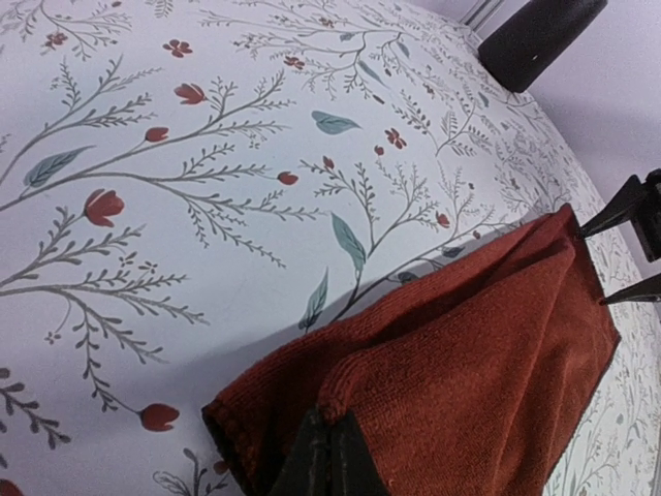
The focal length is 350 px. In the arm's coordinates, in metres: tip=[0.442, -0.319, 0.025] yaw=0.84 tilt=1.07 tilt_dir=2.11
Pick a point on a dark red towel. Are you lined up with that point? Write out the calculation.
Dark red towel: at (467, 376)
Where the gripper would land, going straight down: (300, 423)
Error right in the picture ~ 0.073 m
Error up in the picture ~ 0.017 m
Picture right, in the arm's axes = (cos(yaw), sin(yaw)) = (cos(0.84), sin(0.84)) = (0.667, 0.745)
Picture up, in the arm's axes = (-sin(yaw), cos(yaw)) = (-0.745, 0.667)
Move = error right * picture right + error up * picture up = 0.073 * (0.667, 0.745) + 0.017 * (-0.745, 0.667) = (0.036, 0.066) m
New position = tip + move = (0.442, -0.319) + (0.036, 0.066) = (0.478, -0.253) m
Distance to move = sqrt(0.036**2 + 0.066**2) = 0.075 m
Lined up (within 0.02 m)? 0.075 >= 0.02, so no
